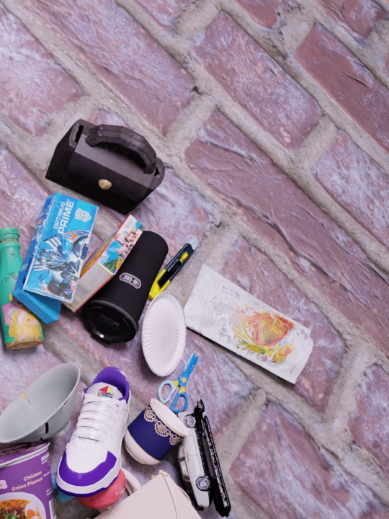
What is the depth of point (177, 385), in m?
1.235
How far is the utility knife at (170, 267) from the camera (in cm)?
132.3
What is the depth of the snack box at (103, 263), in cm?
116.8
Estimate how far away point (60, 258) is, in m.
1.107
